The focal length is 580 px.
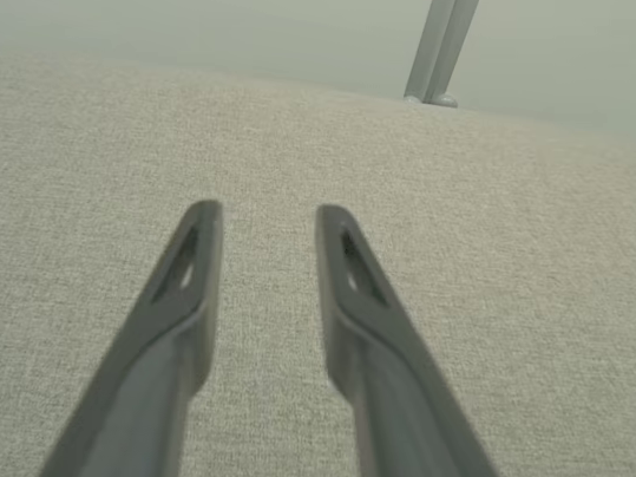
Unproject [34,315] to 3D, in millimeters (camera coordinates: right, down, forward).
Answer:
(-114, 32, 224)

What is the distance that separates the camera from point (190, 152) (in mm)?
333

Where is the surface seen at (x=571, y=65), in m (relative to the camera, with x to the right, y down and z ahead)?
(0.348, -0.240, 0.810)

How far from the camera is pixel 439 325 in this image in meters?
0.27

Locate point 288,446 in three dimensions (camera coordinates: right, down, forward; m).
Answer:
(-0.011, 0.073, 0.209)

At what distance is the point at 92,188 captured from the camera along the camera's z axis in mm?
289

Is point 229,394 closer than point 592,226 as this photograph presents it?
Yes

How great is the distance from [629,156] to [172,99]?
0.35 m

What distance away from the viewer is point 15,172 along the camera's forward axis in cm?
28.8

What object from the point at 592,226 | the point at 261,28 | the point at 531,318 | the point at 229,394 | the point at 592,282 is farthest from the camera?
the point at 261,28

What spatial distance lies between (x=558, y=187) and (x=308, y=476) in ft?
0.89

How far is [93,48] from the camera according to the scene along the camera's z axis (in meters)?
0.71

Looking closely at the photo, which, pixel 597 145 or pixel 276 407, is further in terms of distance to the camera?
pixel 597 145

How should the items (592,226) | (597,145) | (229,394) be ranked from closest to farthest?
(229,394), (592,226), (597,145)

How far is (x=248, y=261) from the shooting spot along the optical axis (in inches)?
10.67

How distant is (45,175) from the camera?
0.29 metres

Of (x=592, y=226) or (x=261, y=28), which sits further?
(x=261, y=28)

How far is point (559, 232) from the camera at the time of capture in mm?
344

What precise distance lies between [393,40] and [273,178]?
49.5cm

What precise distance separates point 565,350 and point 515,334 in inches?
0.88

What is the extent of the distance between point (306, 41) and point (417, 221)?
0.49 m

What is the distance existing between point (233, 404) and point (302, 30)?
1.998ft

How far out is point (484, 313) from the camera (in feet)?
0.91
